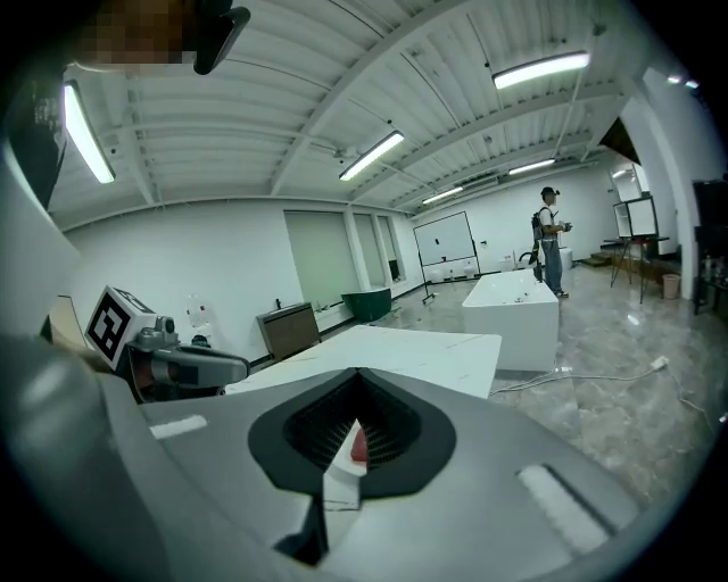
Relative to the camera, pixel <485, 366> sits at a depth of 0.36m.
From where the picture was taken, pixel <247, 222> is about 2.50m away.
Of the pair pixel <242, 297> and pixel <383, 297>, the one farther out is pixel <383, 297>.
